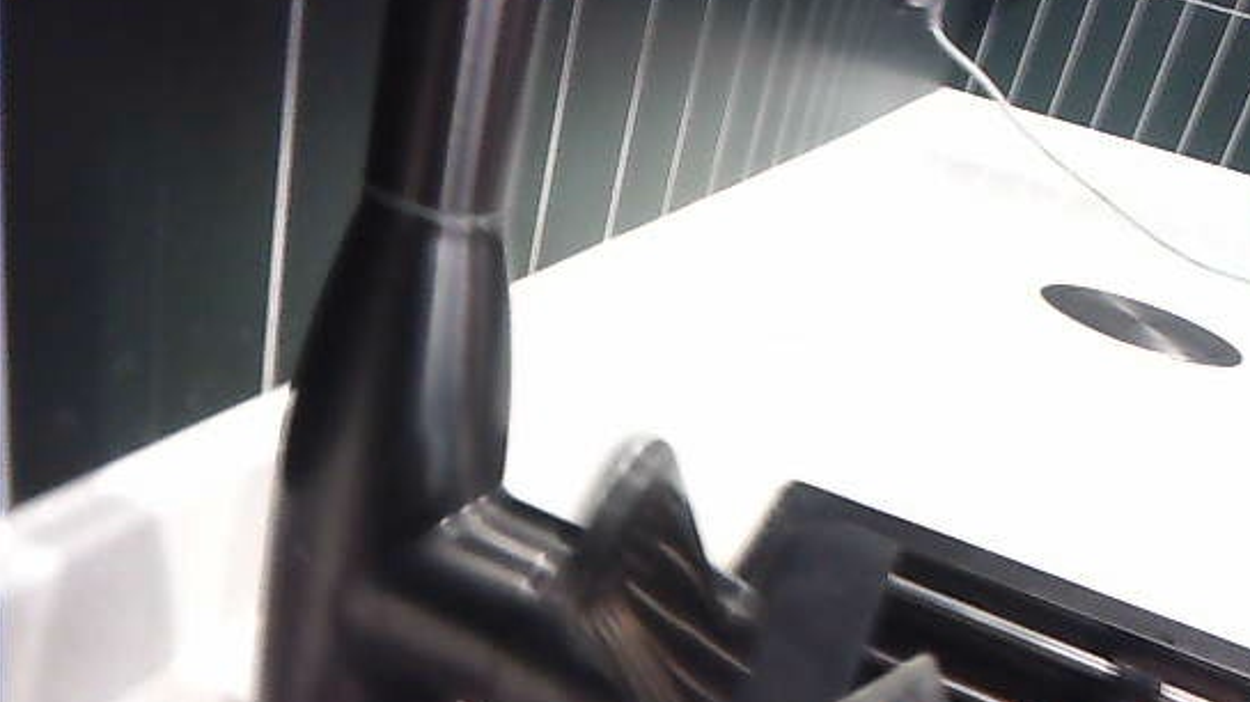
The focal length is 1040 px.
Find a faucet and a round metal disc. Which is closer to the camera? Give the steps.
Faucet: at (423, 595), depth ≈ 18.2 cm
Round metal disc: at (1127, 320), depth ≈ 86.2 cm
Compare the depths: 18.2 < 86.2
Answer: faucet
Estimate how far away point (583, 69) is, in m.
0.402
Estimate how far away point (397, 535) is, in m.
0.182
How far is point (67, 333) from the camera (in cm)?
21.0
